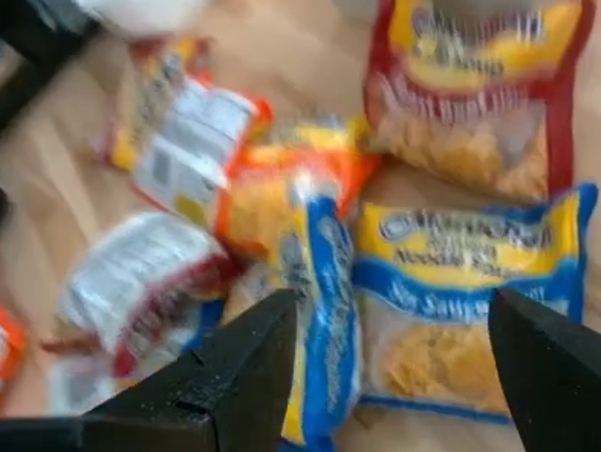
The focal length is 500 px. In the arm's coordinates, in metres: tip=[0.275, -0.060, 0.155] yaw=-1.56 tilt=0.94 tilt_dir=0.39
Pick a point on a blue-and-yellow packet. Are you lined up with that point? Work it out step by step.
Blue-and-yellow packet: pixel (441, 256)
Going straight down, the gripper lands at: (532, 414)
Gap right in the picture ≈ -0.025 m
Gap up in the picture ≈ 0.070 m
Picture right, in the arm's axes = (cos(yaw), sin(yaw)) = (cos(-1.56), sin(-1.56)) = (0.011, -1.000)
Picture up, in the arm's axes = (-sin(yaw), cos(yaw)) = (1.000, 0.011)
Move = gap right · picture right + gap up · picture up = -0.025 · (0.011, -1.000) + 0.070 · (1.000, 0.011) = (0.070, 0.026) m
New position = tip + move = (0.275, -0.060) + (0.070, 0.026) = (0.345, -0.034) m
Length of the move = √(0.070² + 0.026²) = 0.075 m
Lined up (within 0.02 m)? 0.075 ≥ 0.02, so no
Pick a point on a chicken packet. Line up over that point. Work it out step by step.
Chicken packet: pixel (471, 74)
Going straight down, the gripper lands at: (532, 414)
Gap right in the picture ≈ 0.007 m, ignoring height (the point only appears left of the landing spot because of the viewpoint)
Gap up in the picture ≈ 0.150 m
Picture right, in the arm's axes = (cos(yaw), sin(yaw)) = (cos(-1.56), sin(-1.56)) = (0.011, -1.000)
Picture up, in the arm's axes = (-sin(yaw), cos(yaw)) = (1.000, 0.011)
Move = gap right · picture right + gap up · picture up = 0.007 · (0.011, -1.000) + 0.150 · (1.000, 0.011) = (0.150, -0.005) m
New position = tip + move = (0.275, -0.060) + (0.150, -0.005) = (0.425, -0.065) m
Length of the move = √(0.150² + (-0.005)²) = 0.150 m
Already lined up (within 0.02 m)? 0.150 ≥ 0.02, so no
